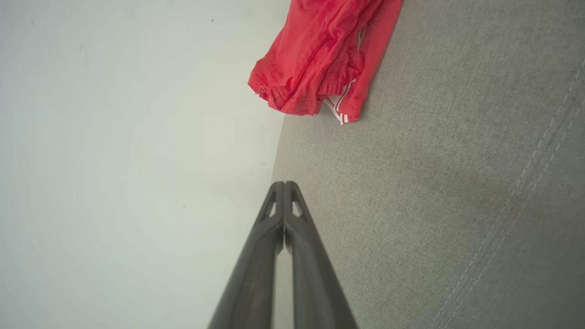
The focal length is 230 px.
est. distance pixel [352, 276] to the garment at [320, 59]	20.7 centimeters.
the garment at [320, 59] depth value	19.6 centimeters.
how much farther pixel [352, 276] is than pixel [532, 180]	9.9 centimeters.
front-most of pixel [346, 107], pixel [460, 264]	Pixel [460, 264].
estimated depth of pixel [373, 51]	19.1 centimeters.
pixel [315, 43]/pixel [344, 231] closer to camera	Pixel [315, 43].
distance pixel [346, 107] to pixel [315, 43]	6.3 centimeters.
